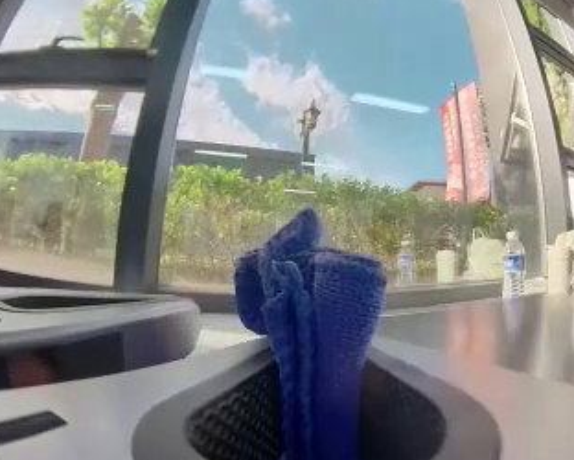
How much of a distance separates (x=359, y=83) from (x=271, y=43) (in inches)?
14.24

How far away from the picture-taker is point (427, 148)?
3.241 feet

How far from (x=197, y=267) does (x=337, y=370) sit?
784 mm

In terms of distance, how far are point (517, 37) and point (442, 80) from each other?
2.489ft

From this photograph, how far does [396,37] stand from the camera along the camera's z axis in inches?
38.44

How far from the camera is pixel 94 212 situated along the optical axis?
28.48 inches

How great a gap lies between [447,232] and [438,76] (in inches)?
27.71

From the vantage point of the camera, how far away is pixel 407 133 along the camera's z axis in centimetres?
97.1

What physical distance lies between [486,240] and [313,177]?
2.724 ft

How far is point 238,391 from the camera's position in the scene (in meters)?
0.079

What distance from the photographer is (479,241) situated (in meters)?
1.033

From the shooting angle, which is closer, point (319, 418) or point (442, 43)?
point (319, 418)

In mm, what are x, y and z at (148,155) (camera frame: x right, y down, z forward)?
(-357, -182, 664)

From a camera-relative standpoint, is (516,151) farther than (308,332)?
Yes

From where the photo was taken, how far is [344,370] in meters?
0.076

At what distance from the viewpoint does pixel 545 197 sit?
103.4 cm

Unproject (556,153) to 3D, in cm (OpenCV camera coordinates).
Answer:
(130.8, -34.5, 95.9)

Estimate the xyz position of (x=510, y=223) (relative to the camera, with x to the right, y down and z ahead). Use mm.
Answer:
(1052, -8, 1077)

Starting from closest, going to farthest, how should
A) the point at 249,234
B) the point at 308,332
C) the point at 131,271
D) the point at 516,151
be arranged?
the point at 308,332 → the point at 131,271 → the point at 249,234 → the point at 516,151

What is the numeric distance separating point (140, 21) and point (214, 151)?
0.527 meters

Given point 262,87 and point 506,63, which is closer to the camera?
point 262,87

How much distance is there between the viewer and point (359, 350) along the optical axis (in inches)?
3.02

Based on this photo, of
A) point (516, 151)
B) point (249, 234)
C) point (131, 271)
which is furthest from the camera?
point (516, 151)
